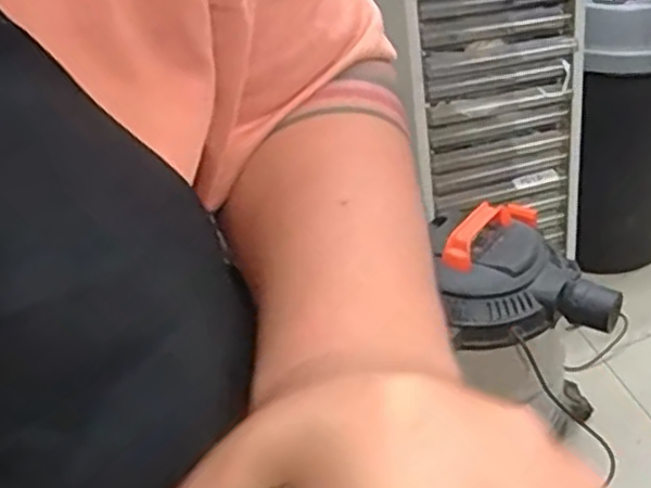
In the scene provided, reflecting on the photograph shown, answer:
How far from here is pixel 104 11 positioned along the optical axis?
23.9 centimetres

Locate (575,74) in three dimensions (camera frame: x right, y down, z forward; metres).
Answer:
(0.392, -0.269, 1.146)

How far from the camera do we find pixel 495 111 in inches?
46.71

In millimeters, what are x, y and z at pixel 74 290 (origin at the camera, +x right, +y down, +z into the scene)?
(-60, 12, 223)

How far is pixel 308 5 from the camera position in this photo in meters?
0.33

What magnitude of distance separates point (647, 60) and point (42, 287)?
1.24 metres

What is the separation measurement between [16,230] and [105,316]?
0.03 m

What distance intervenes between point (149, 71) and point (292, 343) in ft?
0.30

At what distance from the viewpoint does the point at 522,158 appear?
1.22 metres

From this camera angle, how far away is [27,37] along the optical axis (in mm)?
219

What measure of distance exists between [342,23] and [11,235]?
19.2cm

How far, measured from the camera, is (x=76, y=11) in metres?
0.23

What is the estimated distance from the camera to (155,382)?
240 mm

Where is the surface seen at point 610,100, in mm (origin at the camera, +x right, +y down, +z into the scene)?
(526, -270, 1338)

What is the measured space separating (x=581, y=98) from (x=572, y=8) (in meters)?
0.15

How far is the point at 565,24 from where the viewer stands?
3.603 ft

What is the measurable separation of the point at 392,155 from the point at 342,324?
0.12 metres

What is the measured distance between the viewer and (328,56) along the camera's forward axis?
349mm
